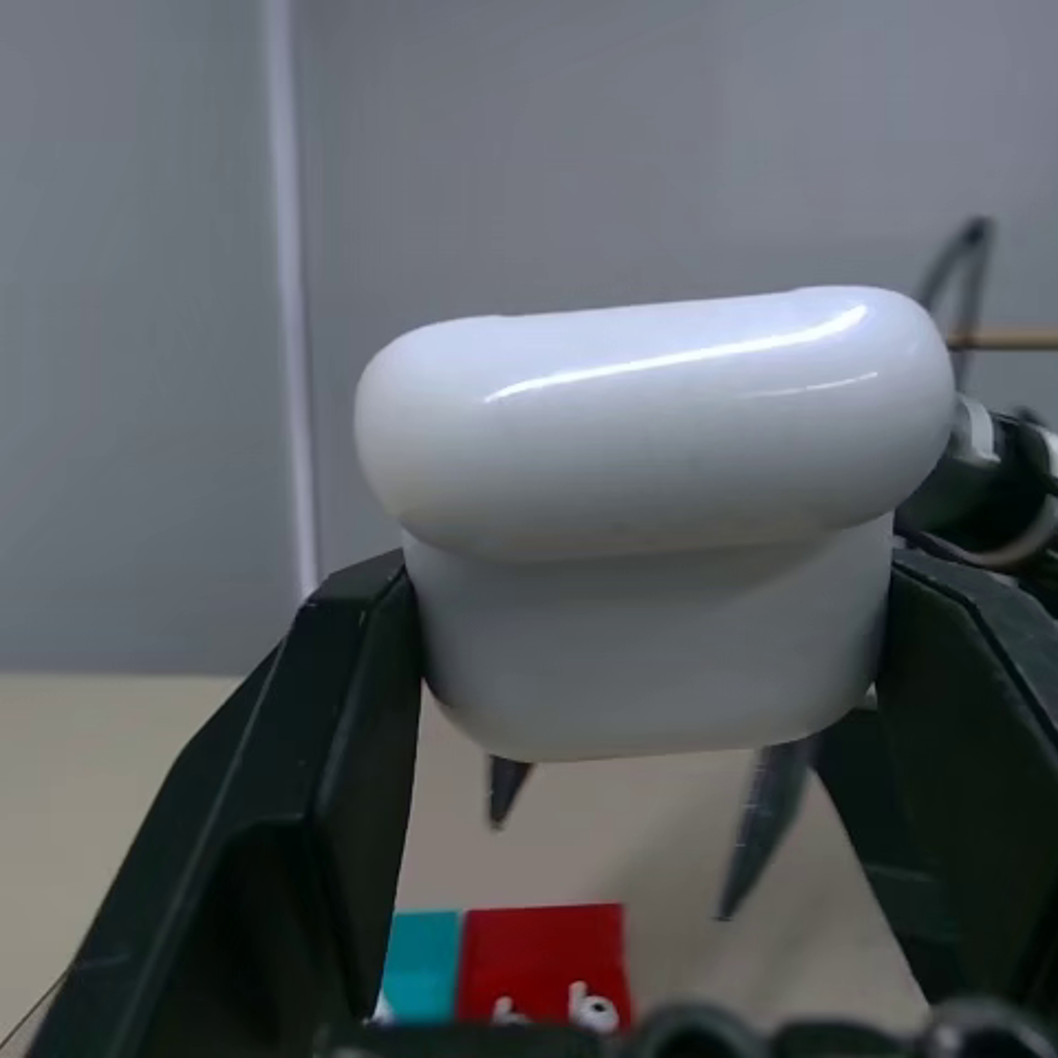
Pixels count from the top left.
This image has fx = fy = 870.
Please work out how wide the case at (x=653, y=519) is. Somewhere near 4.7 cm.
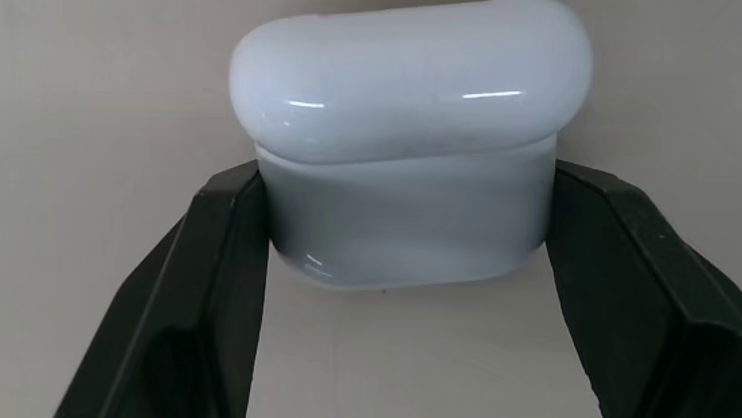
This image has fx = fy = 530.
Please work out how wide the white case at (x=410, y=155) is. Somewhere near 4.6 cm.
